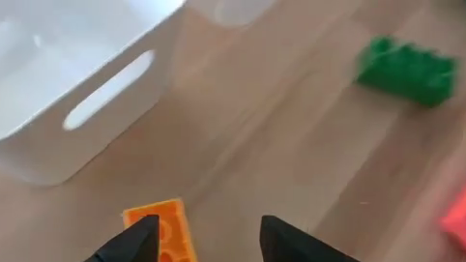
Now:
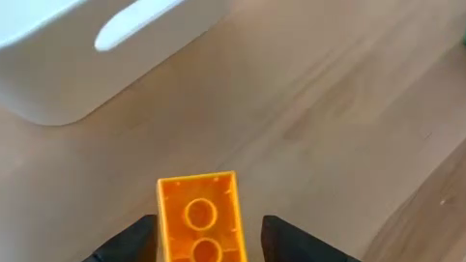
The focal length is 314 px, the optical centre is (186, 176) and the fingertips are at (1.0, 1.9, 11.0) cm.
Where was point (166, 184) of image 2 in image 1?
[131, 213]
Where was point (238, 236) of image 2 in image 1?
[188, 246]
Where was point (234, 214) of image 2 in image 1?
[183, 230]
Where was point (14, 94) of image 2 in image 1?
[21, 164]
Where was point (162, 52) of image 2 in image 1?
[124, 123]
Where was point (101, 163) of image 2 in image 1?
[88, 209]
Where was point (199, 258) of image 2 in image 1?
out of view
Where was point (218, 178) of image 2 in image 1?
[168, 204]
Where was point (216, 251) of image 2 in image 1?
[172, 259]
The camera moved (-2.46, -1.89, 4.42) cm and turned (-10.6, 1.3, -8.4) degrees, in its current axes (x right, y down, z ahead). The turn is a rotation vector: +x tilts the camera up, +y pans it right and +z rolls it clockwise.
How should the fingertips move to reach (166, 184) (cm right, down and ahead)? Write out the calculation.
Same point in image 1: (131, 213)
Lens distortion: small
Without the rotation = (131, 213) rotated by (10.6, -1.3, 8.4) degrees = (123, 146)
Disparity in x = 123 - 166 = -43 px
Pixels from centre = 123 - 186 = -63 px
Depth = (focal length * move right - pixels from centre * move ahead) / disparity = (314 * (-2.46) - (-63) * 4.42) / (-43) = (-772.44 - (-278.46)) / (-43) = -493.98 / (-43) = 11.5 cm
Right of the camera = (x - centre x) * depth / focal length = (166 - 186) * 11.5 / 314 = -0.7 cm
Down from the camera = (y - centre y) * depth / focal length = (184 - 176) * 11.5 / 314 = 0.3 cm
From the fingertips = (right, down, depth) - fingertips = (-0.7, 0.3, 11.5) - (1.0, 1.9, 11.0) = (-1.7, -1.6, 0.5) cm
Would the fingertips close on that exact spot? maybe
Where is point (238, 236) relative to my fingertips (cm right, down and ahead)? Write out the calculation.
Same point in image 1: (188, 246)
Lens distortion: small
Without the rotation = (188, 246) rotated by (10.6, -1.3, 8.4) degrees = (175, 186)
Disparity in x = 175 - 238 = -63 px
Pixels from centre = 175 - 186 = -11 px
Depth = (focal length * move right - pixels from centre * move ahead) / disparity = (314 * (-2.46) - (-11) * 4.42) / (-63) = (-772.44 - (-48.62)) / (-63) = -723.82 / (-63) = 11.5 cm
Right of the camera = (x - centre x) * depth / focal length = (238 - 186) * 11.5 / 314 = 1.9 cm
Down from the camera = (y - centre y) * depth / focal length = (236 - 176) * 11.5 / 314 = 2.2 cm
From the fingertips = (right, down, depth) - fingertips = (1.9, 2.2, 11.5) - (1.0, 1.9, 11.0) = (0.9, 0.3, 0.5) cm
Would the fingertips close on that exact spot? yes
